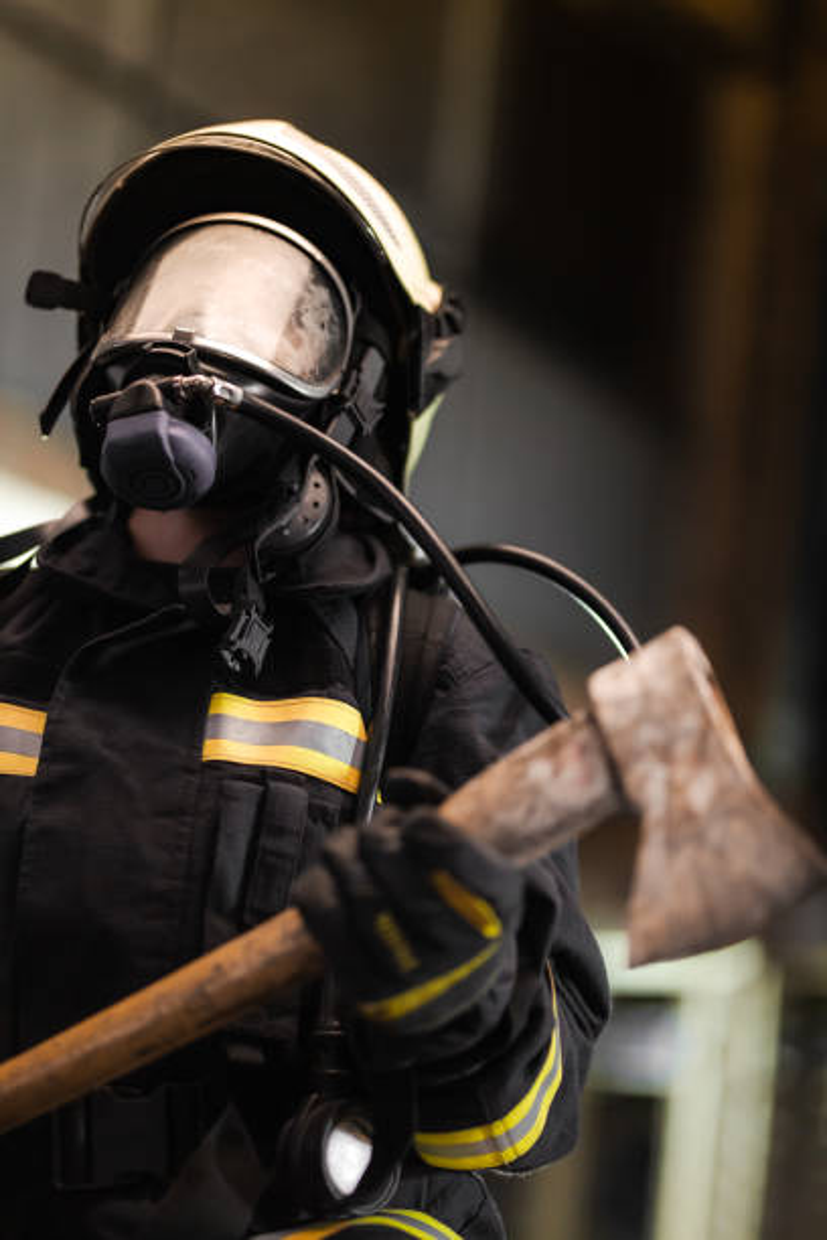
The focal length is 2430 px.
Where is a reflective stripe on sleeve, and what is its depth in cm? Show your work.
Pixel: (501, 1129)
Opposite edges: (446, 1168), (562, 1070)
Size in the image = √((562 − 446)² + (1168 − 1070)²) = 152 px
Physical size ≈ 10.7 cm
Depth = focal length × physical size ÷ size in the image = 2430 × 10.7 ÷ 152 = 171.1 cm
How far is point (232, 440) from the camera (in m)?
1.95
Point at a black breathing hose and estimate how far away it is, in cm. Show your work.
Pixel: (418, 535)
Opposite edges: (232, 385), (564, 718)
Size in the image = √((564 − 232)² + (718 − 385)²) = 470 px
Physical size ≈ 35.9 cm
Depth = focal length × physical size ÷ size in the image = 2430 × 35.9 ÷ 470 = 185.6 cm
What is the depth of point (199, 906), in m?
1.82
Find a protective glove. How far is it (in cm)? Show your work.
Pixel: (416, 928)
Opposite edges: (365, 827), (475, 1040)
Size in the image = √((475 − 365)² + (1040 − 827)²) = 240 px
Physical size ≈ 15.1 cm
Depth = focal length × physical size ÷ size in the image = 2430 × 15.1 ÷ 240 = 152.9 cm
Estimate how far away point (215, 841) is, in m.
1.83
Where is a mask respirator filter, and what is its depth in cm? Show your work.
Pixel: (155, 452)
Opposite edges: (116, 398), (191, 505)
Size in the image = √((191 − 116)² + (505 − 398)²) = 131 px
Physical size ≈ 9.9 cm
Depth = focal length × physical size ÷ size in the image = 2430 × 9.9 ÷ 131 = 183.6 cm
